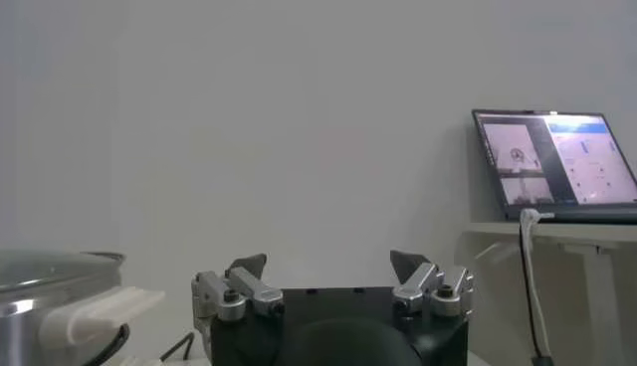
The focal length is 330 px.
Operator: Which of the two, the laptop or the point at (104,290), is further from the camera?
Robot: laptop
